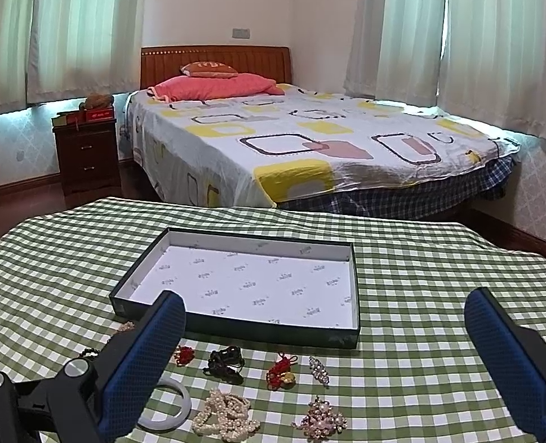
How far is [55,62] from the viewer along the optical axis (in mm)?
1921

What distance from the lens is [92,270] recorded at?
53.8 centimetres

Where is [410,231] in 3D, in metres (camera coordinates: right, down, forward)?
(0.298, 0.025, 0.713)

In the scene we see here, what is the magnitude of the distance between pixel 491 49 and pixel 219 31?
216.6cm

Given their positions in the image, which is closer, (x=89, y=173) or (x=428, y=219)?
(x=428, y=219)

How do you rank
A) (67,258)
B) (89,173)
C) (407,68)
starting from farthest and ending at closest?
(89,173) > (407,68) > (67,258)

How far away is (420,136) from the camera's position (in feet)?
4.33

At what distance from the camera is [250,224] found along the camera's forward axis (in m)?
0.71

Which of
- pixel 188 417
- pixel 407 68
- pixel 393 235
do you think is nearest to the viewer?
pixel 188 417

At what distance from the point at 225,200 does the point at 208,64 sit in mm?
1811

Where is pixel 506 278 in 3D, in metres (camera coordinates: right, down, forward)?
(0.408, 0.110, 0.505)

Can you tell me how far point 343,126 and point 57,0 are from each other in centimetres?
222.2

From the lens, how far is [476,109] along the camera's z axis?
59.57 inches

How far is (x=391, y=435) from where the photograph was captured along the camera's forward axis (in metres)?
0.28

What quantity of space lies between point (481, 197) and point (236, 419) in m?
1.88

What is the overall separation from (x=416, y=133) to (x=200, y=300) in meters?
1.22

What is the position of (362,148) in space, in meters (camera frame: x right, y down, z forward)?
(0.287, -0.236, 1.078)

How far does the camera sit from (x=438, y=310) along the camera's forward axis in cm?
44.9

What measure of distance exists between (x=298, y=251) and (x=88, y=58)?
240.9cm

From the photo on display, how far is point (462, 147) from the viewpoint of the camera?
1303 mm

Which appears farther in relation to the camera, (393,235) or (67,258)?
(393,235)

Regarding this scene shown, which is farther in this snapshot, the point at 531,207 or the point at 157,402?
the point at 531,207

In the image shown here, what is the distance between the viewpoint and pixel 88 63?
6.875 feet
